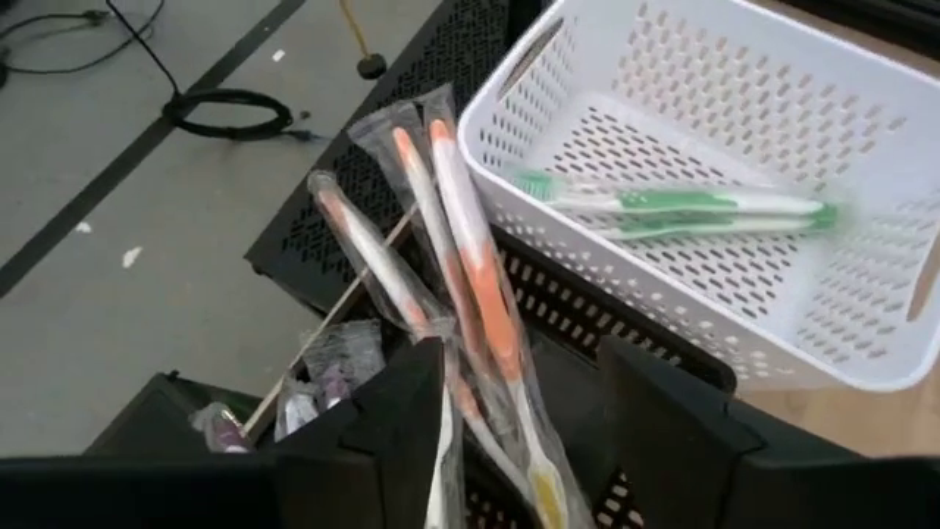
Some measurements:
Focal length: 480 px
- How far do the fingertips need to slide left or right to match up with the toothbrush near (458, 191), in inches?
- Left by 0.7in.
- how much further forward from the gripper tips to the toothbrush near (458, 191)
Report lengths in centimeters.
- 10.0cm.
